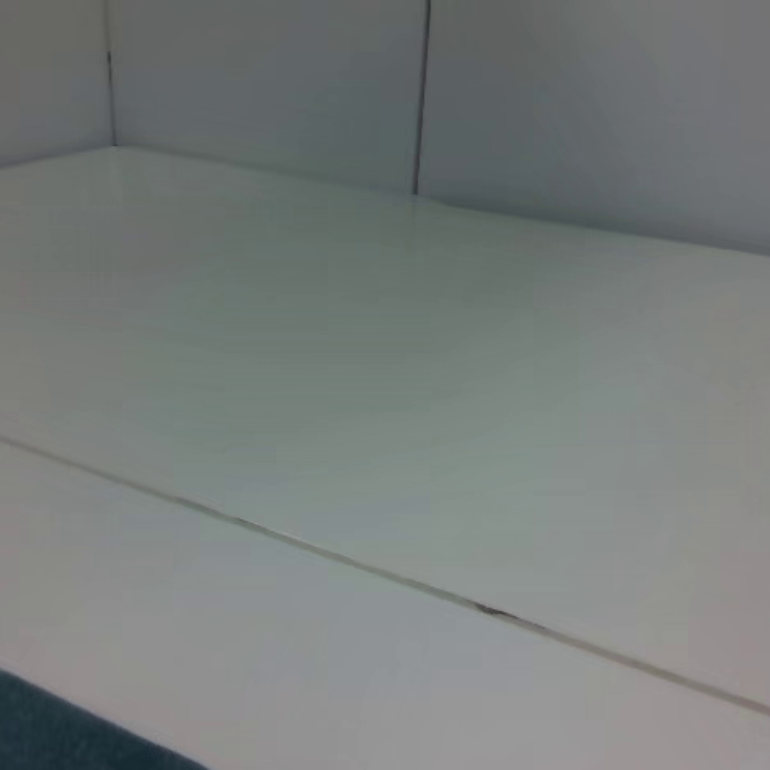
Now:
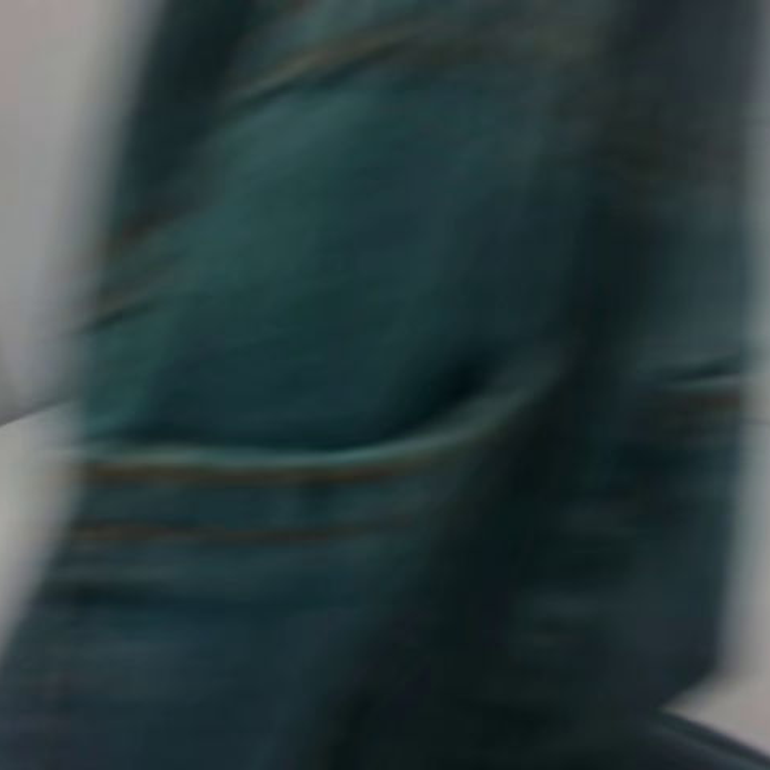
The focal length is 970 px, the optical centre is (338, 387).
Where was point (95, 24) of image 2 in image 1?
out of view
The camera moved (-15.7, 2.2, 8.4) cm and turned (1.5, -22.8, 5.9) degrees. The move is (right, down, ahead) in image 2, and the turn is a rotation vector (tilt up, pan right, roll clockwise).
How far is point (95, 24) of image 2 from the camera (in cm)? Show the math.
Match in image 1: out of view, so can't triangulate
Depth by eye ≈ 61.0 cm
